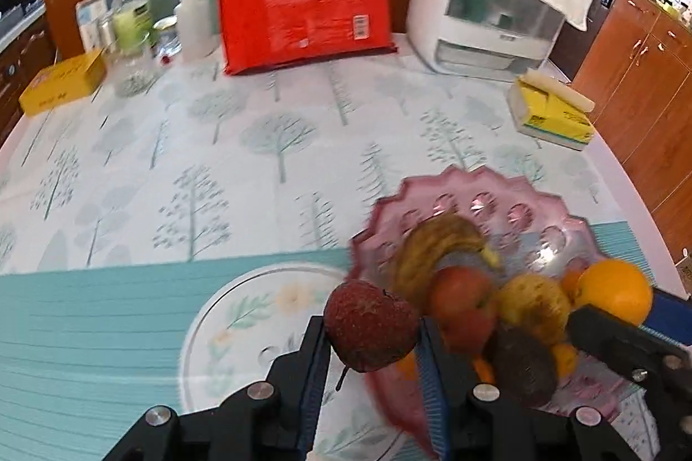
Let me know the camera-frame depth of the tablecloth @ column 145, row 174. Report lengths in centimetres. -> About 34.3 centimetres.
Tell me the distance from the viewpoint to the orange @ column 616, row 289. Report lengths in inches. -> 4.1 inches.
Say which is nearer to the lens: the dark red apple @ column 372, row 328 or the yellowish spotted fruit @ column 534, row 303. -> Closer: the dark red apple
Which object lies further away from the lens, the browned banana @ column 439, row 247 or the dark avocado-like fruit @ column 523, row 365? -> the browned banana
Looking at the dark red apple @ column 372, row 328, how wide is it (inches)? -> About 1.2 inches across.
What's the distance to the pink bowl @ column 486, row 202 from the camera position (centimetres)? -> Looks like 32.7 centimetres.
